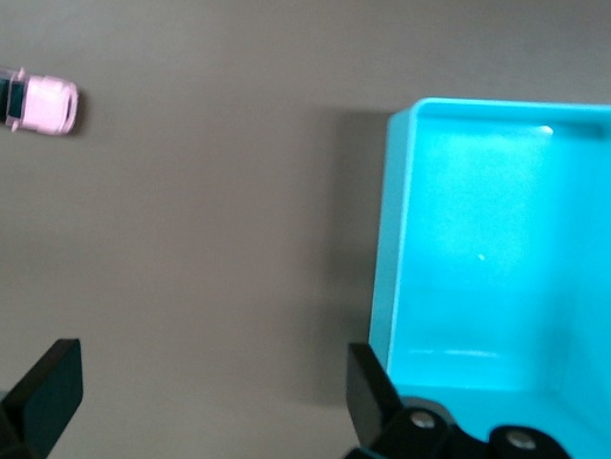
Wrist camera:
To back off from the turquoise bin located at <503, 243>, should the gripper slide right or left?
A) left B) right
A) left
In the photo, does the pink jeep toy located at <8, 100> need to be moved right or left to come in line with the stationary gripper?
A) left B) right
B) right
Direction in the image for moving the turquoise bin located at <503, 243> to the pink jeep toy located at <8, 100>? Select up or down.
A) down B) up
B) up
